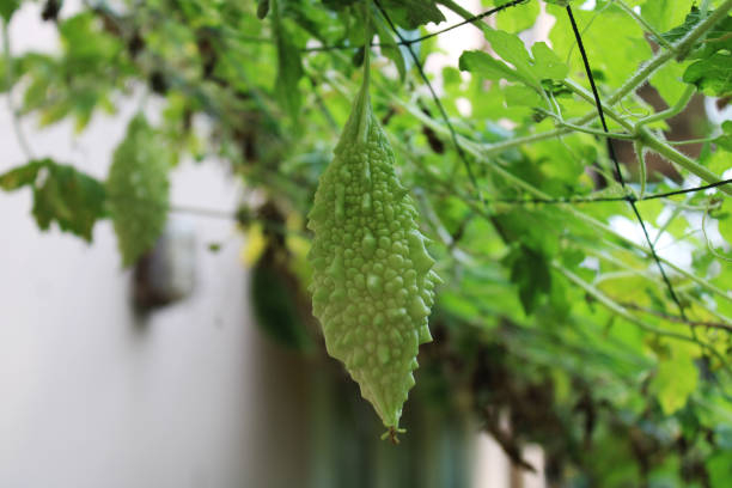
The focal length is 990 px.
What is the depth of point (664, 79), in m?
0.45
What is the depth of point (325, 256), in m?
0.40
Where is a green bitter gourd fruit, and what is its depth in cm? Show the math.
Location: (370, 266)
Edges: (366, 54), (391, 434)
Apparent size = sqrt((391 - 366)^2 + (434 - 54)^2) = 381 px
True size: about 15.0 cm
Distance = focal length * true size / apparent size = 990 * 15.0 / 381 = 39.0 cm
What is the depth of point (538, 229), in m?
0.54
